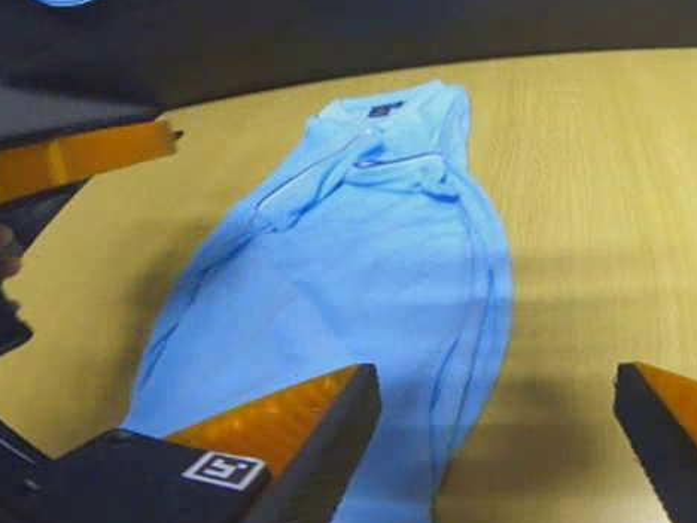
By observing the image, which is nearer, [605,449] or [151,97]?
[605,449]

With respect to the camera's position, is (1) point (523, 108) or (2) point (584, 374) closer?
(2) point (584, 374)

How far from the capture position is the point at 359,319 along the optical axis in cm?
32.4

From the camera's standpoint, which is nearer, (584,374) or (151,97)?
(584,374)

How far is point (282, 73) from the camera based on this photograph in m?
0.69

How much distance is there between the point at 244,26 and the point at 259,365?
0.56 meters

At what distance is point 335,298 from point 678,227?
267 millimetres

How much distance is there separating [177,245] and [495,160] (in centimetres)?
36.4

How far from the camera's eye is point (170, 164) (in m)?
0.67

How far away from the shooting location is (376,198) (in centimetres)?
41.7

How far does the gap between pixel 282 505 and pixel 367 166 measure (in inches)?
15.78

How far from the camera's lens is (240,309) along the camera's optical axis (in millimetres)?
376

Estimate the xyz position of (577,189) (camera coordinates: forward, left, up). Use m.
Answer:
(0.332, -0.186, 0.065)

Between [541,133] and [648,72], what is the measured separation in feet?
0.66

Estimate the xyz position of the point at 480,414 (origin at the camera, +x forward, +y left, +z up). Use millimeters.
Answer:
(242, -70, -103)

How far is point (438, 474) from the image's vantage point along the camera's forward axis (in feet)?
0.74

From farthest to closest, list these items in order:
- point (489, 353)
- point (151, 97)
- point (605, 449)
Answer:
point (151, 97), point (489, 353), point (605, 449)

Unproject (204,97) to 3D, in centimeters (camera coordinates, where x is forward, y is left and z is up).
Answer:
(78.5, 30.3, 33.6)

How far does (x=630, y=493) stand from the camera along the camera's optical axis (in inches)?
6.72

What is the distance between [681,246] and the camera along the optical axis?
0.25m

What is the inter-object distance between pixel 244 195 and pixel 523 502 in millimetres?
438

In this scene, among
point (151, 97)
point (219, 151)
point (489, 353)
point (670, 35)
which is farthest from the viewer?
point (151, 97)

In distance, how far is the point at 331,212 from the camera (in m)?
0.43
